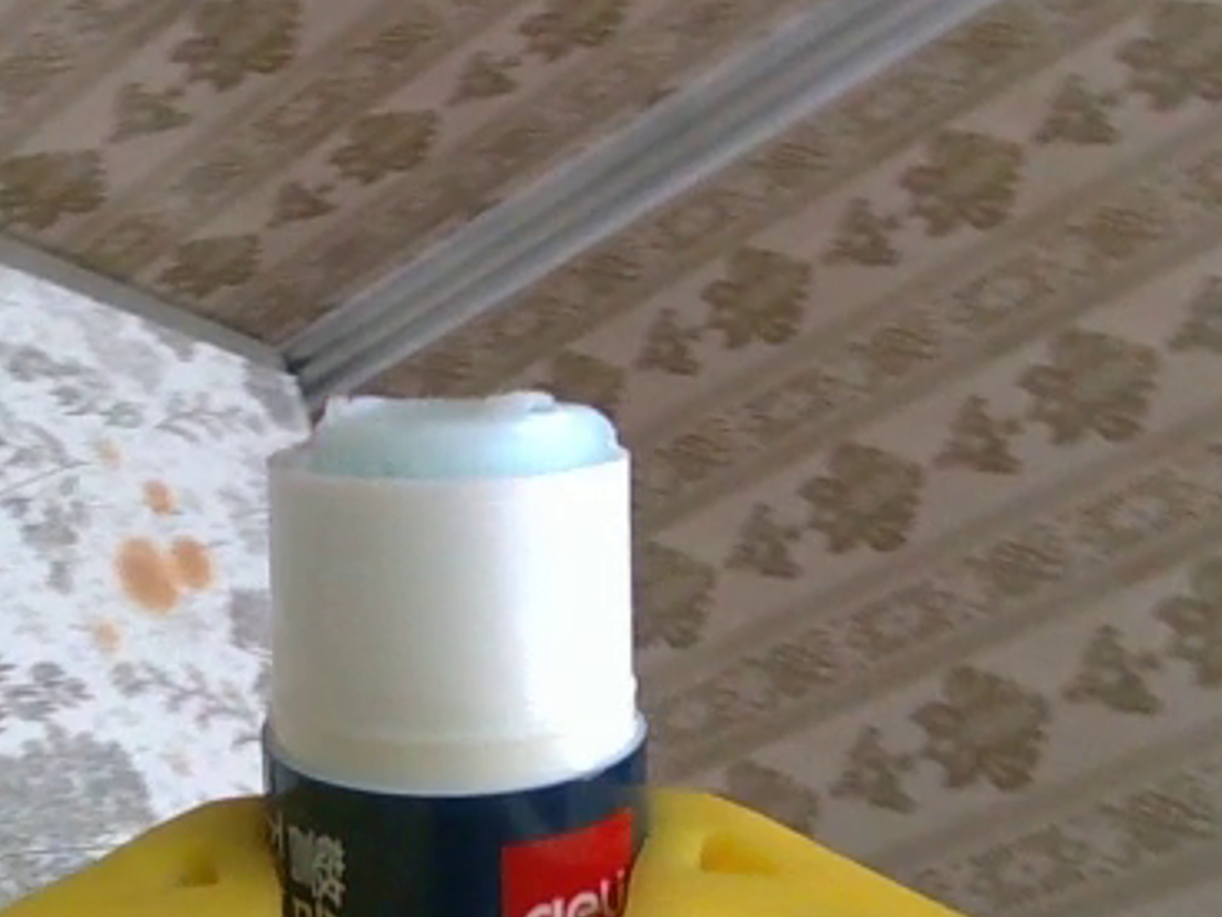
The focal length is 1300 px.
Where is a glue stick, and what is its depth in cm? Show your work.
Pixel: (459, 735)
Endpoints: (270, 794), (642, 794)
Span in pixels = 642 - 270 = 372 px
True span ≈ 2.3 cm
Distance from the camera = focal length · true span / span in pixels = 1300 · 2.3 / 372 = 8.0 cm
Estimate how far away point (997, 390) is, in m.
0.73
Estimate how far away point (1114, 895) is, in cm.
65.0
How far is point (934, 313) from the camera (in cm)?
75.4
